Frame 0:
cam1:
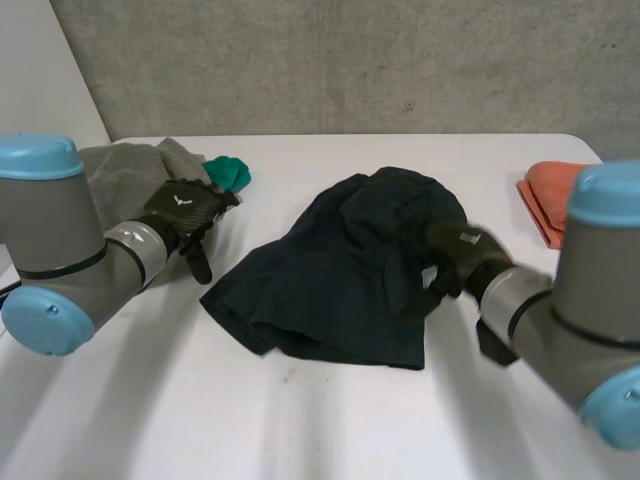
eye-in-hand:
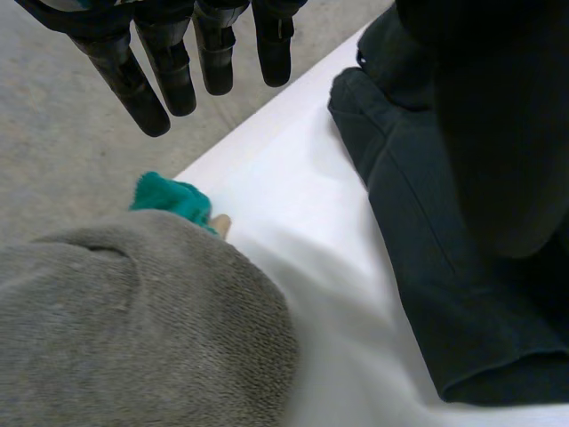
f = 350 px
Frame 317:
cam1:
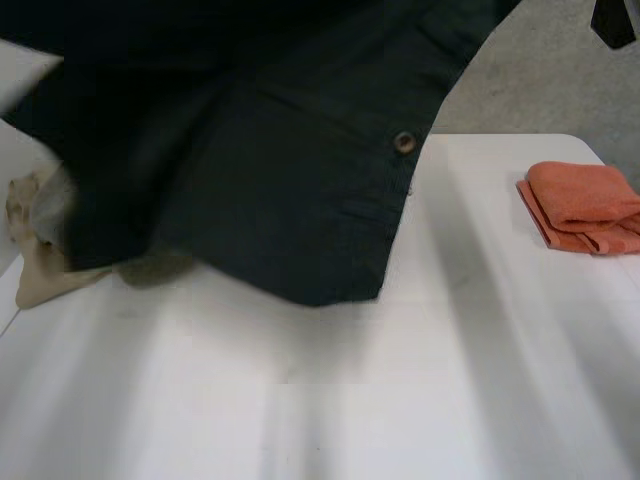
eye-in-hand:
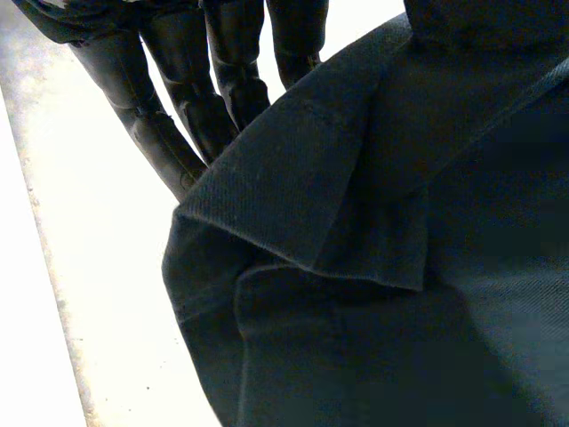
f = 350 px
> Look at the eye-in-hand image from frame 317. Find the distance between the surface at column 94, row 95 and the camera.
Approx. 0.815 m
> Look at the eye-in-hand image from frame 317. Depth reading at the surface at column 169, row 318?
Approx. 0.666 m
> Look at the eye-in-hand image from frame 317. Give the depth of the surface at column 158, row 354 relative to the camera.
Approx. 0.637 m
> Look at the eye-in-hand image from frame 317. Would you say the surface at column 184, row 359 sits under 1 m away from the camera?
Yes
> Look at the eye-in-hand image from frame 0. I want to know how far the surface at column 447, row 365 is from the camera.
Approx. 0.161 m
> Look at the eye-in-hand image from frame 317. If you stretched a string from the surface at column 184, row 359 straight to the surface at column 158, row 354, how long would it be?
Approx. 0.050 m
